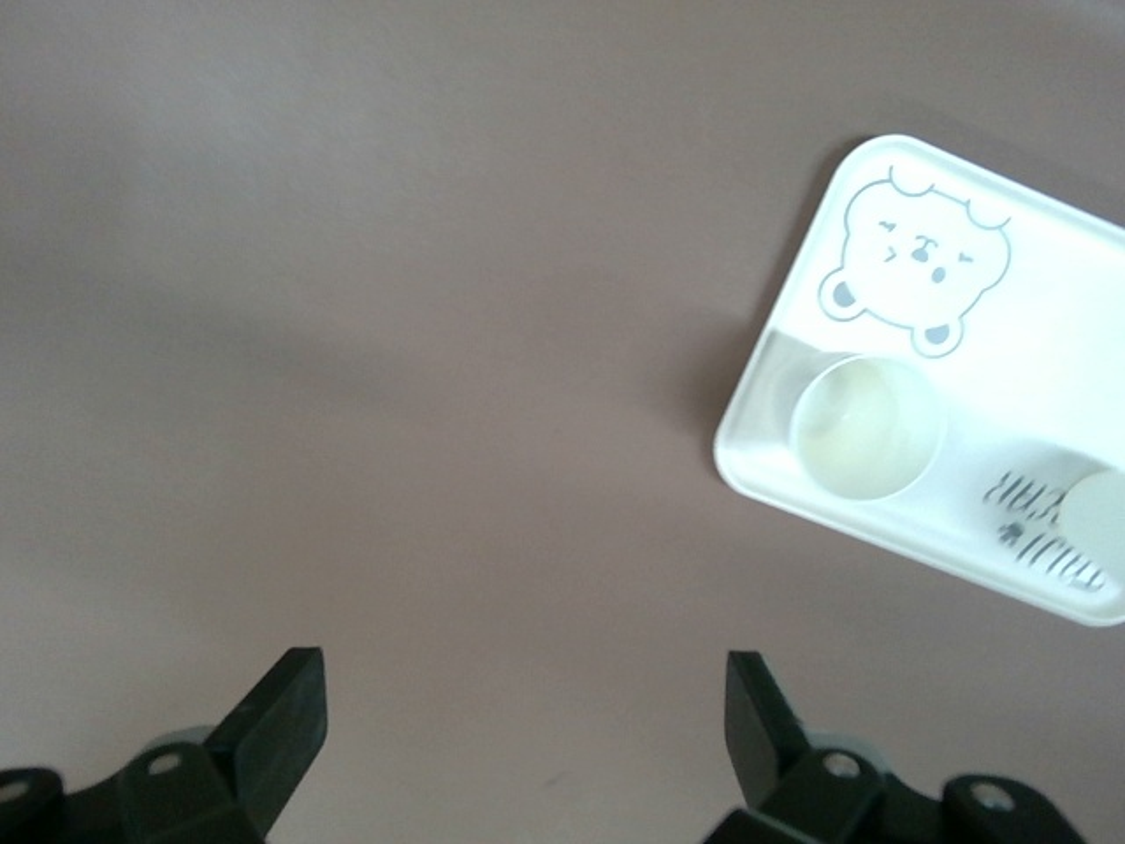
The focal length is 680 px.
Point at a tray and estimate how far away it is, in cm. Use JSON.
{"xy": [1055, 336], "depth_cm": 40.5}
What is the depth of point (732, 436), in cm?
41.6
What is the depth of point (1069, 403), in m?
0.41
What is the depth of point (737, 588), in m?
0.45
